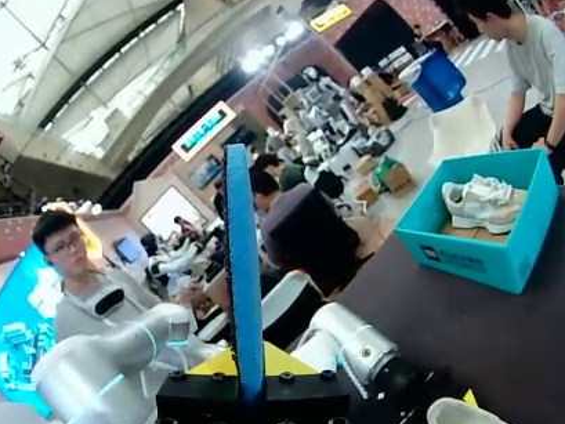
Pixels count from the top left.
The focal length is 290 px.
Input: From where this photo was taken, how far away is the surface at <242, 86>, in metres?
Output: 7.142 metres.
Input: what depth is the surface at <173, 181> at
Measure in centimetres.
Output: 743.2 centimetres.
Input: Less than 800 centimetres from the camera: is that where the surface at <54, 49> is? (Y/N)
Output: Y.
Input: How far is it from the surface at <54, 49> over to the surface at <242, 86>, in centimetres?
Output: 476.9 centimetres.
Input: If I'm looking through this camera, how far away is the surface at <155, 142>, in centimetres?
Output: 757.8 centimetres.
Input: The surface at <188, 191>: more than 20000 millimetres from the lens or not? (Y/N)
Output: N.
